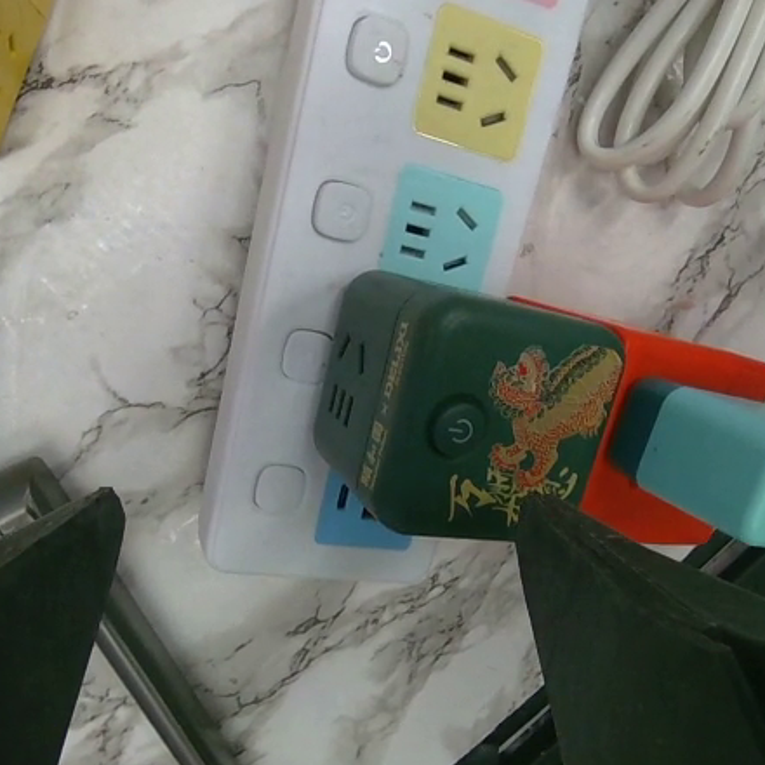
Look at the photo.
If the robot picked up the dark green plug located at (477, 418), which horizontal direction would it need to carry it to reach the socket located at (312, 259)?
left
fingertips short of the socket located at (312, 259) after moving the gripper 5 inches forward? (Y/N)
N
